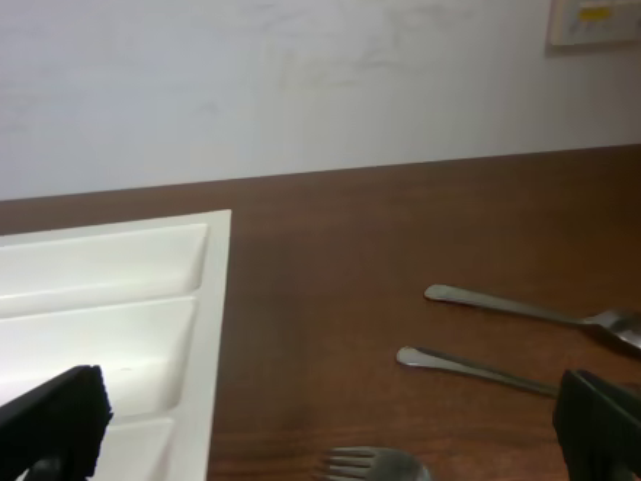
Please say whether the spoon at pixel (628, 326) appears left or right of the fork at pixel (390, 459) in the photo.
right

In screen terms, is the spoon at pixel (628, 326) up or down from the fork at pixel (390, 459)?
up

